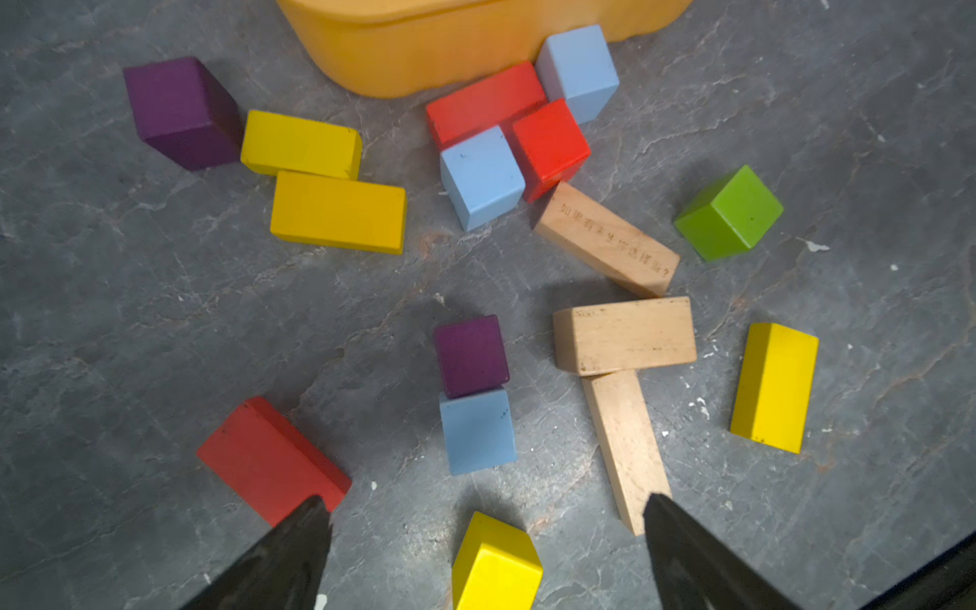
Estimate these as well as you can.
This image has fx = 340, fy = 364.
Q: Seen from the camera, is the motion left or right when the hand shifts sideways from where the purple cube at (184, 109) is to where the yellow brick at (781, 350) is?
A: Right
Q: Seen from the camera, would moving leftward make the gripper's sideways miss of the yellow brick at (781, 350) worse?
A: Yes
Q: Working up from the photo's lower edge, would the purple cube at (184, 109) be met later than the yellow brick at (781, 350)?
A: Yes
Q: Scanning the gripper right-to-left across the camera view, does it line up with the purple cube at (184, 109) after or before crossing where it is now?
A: After
